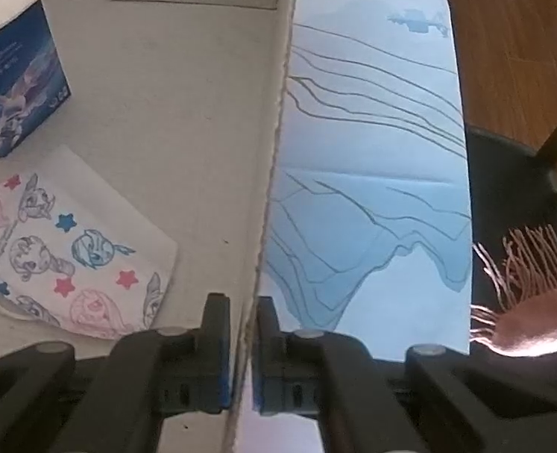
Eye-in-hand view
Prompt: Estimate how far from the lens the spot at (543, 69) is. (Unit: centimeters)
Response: Roughly 126.6 centimeters from the viewpoint.

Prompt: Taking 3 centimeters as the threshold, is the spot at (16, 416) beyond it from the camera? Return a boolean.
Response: True

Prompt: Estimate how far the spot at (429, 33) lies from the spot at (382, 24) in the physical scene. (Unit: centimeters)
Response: Just about 2.9 centimeters.

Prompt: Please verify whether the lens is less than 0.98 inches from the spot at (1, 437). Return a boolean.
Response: False

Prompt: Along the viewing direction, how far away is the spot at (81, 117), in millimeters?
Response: Roughly 259 millimeters.

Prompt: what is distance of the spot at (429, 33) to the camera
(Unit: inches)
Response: About 11.7 inches.

